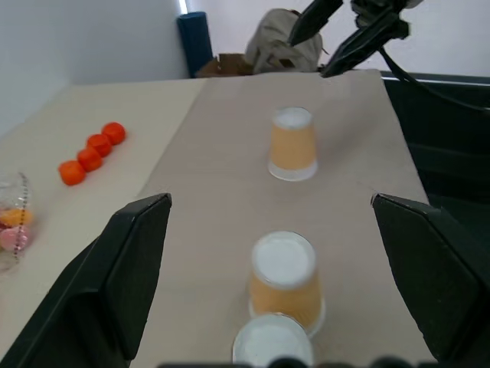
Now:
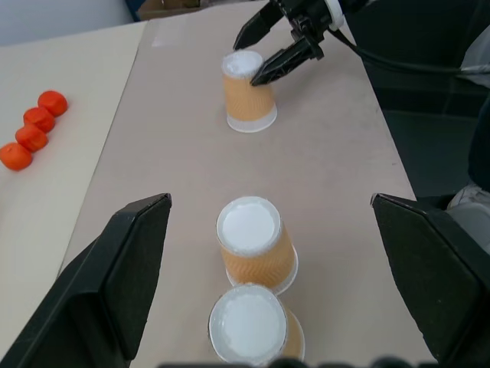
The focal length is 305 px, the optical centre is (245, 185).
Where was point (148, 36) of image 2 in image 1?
[207, 90]
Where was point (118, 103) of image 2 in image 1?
[170, 140]
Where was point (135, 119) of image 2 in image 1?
[183, 156]
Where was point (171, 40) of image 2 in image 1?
[227, 95]
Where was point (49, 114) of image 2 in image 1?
[108, 142]
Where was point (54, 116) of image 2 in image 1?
[112, 144]
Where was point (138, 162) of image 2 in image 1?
[180, 194]
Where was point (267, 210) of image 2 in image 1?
[303, 247]
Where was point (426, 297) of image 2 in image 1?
on the gripper
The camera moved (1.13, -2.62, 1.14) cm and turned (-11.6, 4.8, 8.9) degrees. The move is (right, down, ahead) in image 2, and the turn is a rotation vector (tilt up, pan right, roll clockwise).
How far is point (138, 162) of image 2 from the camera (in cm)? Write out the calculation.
Match in image 1: (180, 194)
Lens distortion: small
With the camera's turn undone = (180, 194) rotated by (11.6, -4.8, -8.9) degrees = (149, 144)
Disparity in y = 144 - 162 = -18 px
Pixels from centre = 144 - 185 = -41 px
Depth = (focal length · move down - pixels from centre · move ahead) / disparity = (305 · (-2.62) - (-41) · 1.14) / (-18) = (-799.1 - (-46.74)) / (-18) = -752.36 / (-18) = 41.8 cm
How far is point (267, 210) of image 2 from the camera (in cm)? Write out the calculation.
Match in image 1: (303, 247)
Lens distortion: small
With the camera's turn undone = (303, 247) rotated by (11.6, -4.8, -8.9) degrees = (280, 177)
Disparity in y = 177 - 210 = -33 px
Pixels from centre = 177 - 185 = -8 px
Depth = (focal length · move down - pixels from centre · move ahead) / disparity = (305 · (-2.62) - (-8) · 1.14) / (-33) = (-799.1 - (-9.12)) / (-33) = -789.98 / (-33) = 23.9 cm
